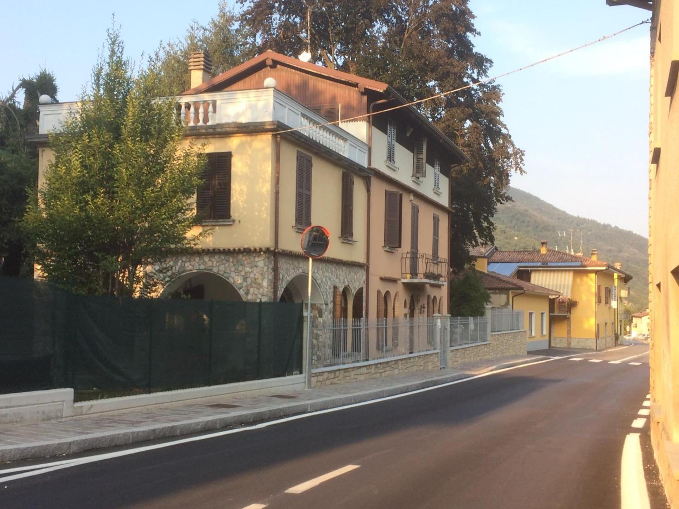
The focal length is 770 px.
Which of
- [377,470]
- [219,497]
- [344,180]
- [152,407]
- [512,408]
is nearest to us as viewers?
[219,497]

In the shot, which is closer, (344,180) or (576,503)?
(576,503)

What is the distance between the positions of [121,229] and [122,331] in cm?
226

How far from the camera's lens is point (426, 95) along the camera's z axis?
121 feet

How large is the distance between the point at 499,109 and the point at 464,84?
2367 mm

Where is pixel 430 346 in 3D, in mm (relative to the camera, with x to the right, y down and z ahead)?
(3253, 3290, 27438)

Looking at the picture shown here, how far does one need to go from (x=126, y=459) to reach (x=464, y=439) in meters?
5.09

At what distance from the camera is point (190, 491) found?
754 cm

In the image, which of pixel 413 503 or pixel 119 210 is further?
pixel 119 210

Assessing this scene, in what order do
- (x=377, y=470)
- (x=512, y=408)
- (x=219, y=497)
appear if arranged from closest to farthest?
(x=219, y=497) < (x=377, y=470) < (x=512, y=408)

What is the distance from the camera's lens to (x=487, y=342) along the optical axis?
3531 cm

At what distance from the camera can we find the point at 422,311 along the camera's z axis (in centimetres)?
3253

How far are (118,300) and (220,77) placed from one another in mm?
15479

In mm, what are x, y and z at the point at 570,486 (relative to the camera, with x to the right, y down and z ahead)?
(2521, 2532, 8375)

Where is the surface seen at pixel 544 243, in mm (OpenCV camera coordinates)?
(17440, -968, 65438)

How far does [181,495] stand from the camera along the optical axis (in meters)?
7.36

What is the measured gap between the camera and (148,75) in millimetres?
15609

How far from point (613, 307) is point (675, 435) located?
222 ft

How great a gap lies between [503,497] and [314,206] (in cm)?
1477

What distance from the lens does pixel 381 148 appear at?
88.7 feet

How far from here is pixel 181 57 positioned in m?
43.7

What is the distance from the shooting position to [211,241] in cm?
1952
